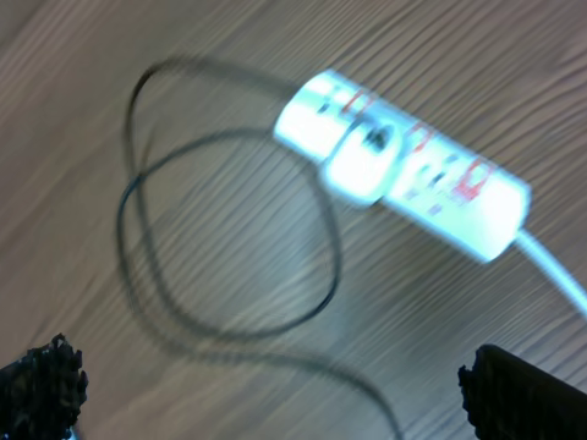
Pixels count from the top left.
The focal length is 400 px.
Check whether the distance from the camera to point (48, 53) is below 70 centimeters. yes
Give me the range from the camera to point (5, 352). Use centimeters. 40.6 centimeters
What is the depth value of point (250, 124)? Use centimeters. 36.3 centimeters
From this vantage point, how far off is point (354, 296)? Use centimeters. 35.0 centimeters
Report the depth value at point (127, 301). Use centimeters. 38.4 centimeters
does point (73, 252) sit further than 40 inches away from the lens no
